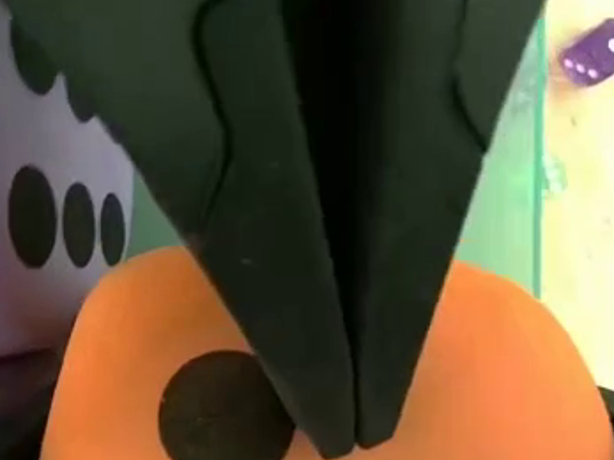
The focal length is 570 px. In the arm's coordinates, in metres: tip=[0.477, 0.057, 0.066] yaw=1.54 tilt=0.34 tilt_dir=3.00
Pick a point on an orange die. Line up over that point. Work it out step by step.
Orange die: at (218, 425)
Where the gripper would land: (312, 387)
Gap right in the picture: about -0.017 m
Gap up in the picture: about 0.001 m
Picture right, in the arm's axes = (cos(yaw), sin(yaw)) = (cos(1.54), sin(1.54)) = (0.031, 1.000)
Picture up, in the arm's axes = (-sin(yaw), cos(yaw)) = (-1.000, 0.031)
Move = gap right * picture right + gap up * picture up = -0.017 * (0.031, 1.000) + 0.001 * (-1.000, 0.031) = (-0.002, -0.017) m
Goal = tip + move = (0.477, 0.057) + (-0.002, -0.017) = (0.475, 0.040) m
Distance to move = sqrt((-0.002)^2 + (-0.017)^2) = 0.017 m
Lined up to begin with (within 0.02 m)? 0.017 < 0.02, so yes
